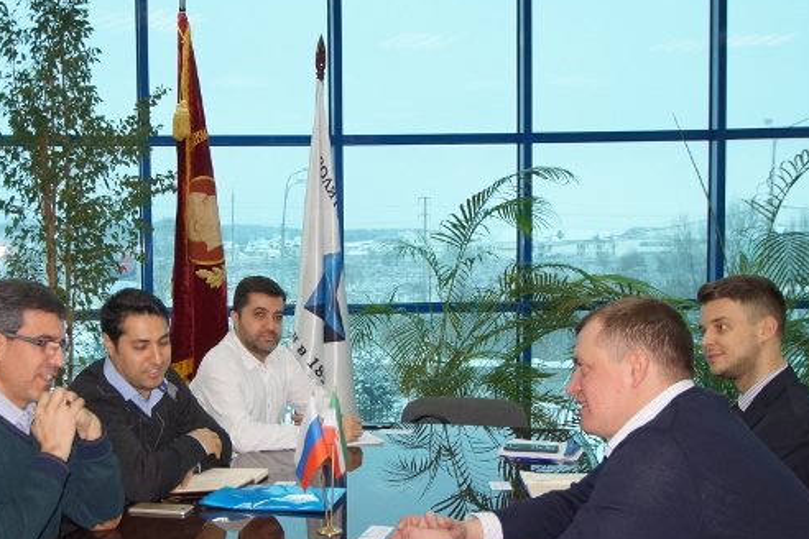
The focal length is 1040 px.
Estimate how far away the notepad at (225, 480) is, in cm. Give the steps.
Opposite edges: (172, 490), (268, 470)
True size: about 28.3 cm
Size in the image = sqrt((268 - 172)^2 + (490 - 470)^2) = 98 px
Distance from the camera = focal length * true size / size in the image = 1040 * 28.3 / 98 = 300.3 cm
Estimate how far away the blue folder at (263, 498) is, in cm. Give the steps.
Opposite edges: (203, 498), (342, 498)
True size: about 36.9 cm
Size in the image = 342 - 203 = 139 px
Distance from the camera = focal length * true size / size in the image = 1040 * 36.9 / 139 = 276.1 cm
